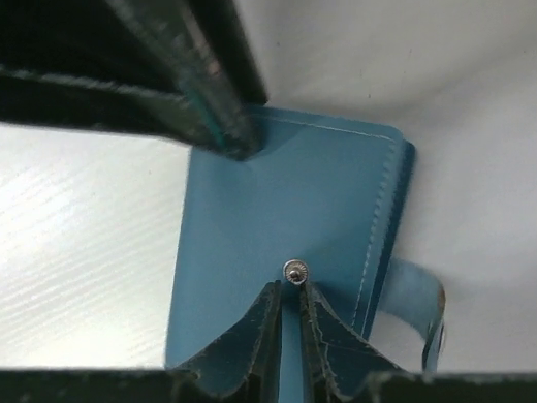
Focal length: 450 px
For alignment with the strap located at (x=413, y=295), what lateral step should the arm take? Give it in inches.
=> 1.8 inches to the right.
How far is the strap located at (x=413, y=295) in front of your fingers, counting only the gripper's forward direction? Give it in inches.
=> 0.3 inches.
